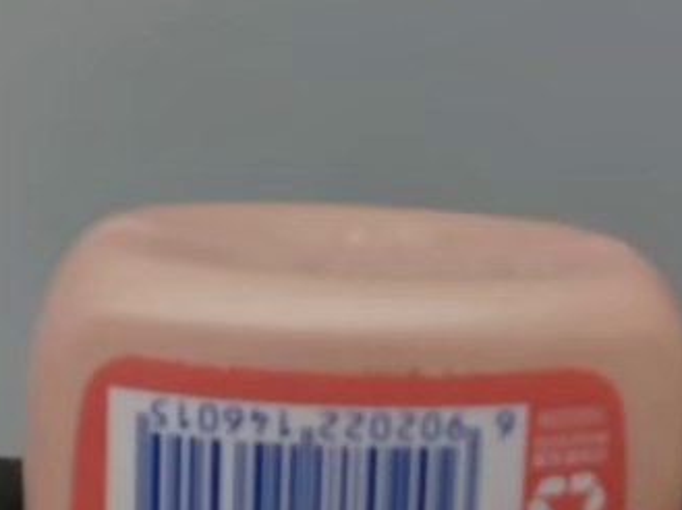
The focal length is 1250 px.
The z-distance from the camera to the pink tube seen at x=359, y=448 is 86 mm.
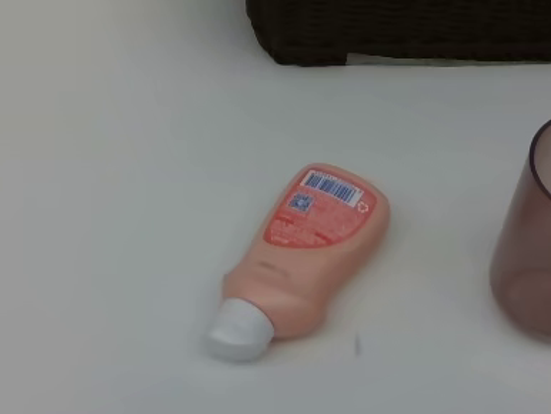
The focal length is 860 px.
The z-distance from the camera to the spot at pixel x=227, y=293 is 405 mm.
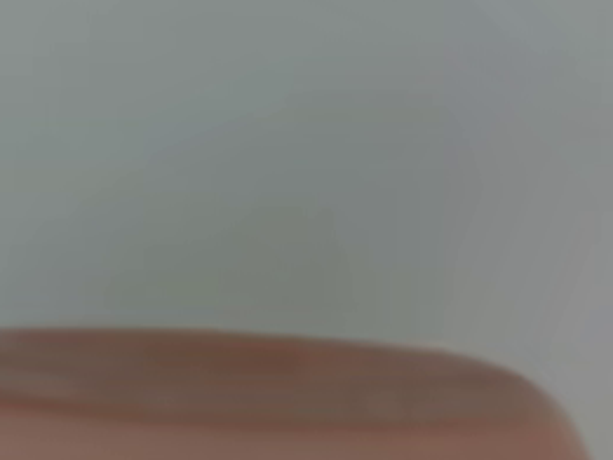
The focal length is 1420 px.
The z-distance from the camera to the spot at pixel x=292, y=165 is 172 mm.
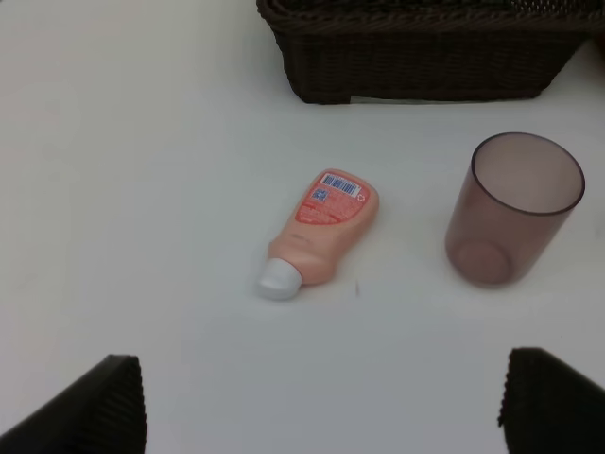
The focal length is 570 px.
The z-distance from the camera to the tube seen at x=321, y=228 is 415 mm.
